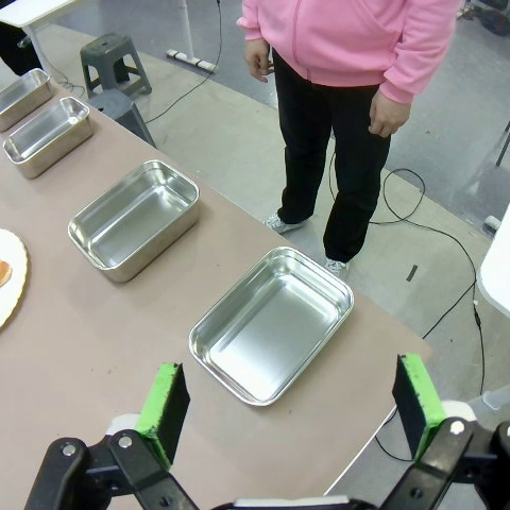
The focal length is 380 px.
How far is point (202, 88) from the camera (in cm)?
225.2
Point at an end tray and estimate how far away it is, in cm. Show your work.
Position in the image: (272, 324)
Endpoints: (220, 381), (322, 267)
Size in pixels = sqrt((322 - 220)^2 + (381 - 267)^2) = 153 px
Actual size ≈ 18.8 cm
Depth = focal length * actual size / size in pixels = 380 * 18.8 / 153 = 46.7 cm
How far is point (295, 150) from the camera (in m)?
1.241
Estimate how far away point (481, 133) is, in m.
1.997
